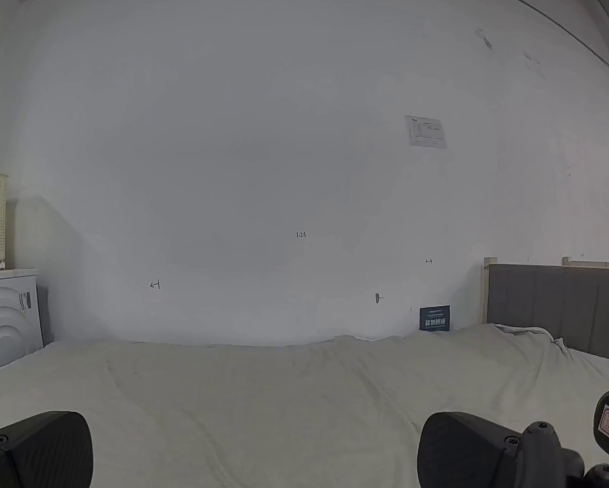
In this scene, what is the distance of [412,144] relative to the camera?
4.383ft

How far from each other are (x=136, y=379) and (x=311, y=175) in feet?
3.38

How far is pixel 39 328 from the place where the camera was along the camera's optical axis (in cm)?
91.1

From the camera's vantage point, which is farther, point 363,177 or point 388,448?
point 363,177

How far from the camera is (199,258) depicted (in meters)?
1.18

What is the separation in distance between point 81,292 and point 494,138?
2.31 m

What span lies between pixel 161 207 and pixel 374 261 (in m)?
0.97

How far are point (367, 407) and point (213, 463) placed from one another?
1.198 feet

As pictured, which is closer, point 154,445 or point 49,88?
point 154,445

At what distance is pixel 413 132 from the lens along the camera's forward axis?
1.34 m

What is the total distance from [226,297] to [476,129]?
1566 millimetres

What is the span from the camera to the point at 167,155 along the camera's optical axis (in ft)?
3.90

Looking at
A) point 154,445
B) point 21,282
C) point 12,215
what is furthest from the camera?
point 12,215

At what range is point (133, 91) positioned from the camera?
1.18 meters

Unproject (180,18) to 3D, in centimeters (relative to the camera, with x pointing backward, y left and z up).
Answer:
(-123.7, 61.9, 129.2)

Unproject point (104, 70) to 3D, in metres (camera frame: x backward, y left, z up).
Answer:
(-1.167, 1.031, 0.996)

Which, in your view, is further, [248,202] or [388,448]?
[248,202]

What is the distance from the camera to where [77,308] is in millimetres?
1085

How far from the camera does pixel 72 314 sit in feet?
3.54

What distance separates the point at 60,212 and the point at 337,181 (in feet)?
4.43

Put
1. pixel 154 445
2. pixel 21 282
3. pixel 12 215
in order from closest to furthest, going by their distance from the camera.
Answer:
1. pixel 154 445
2. pixel 21 282
3. pixel 12 215

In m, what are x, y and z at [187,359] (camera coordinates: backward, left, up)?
(-0.900, 0.398, -0.398)

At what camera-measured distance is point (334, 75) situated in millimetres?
1306
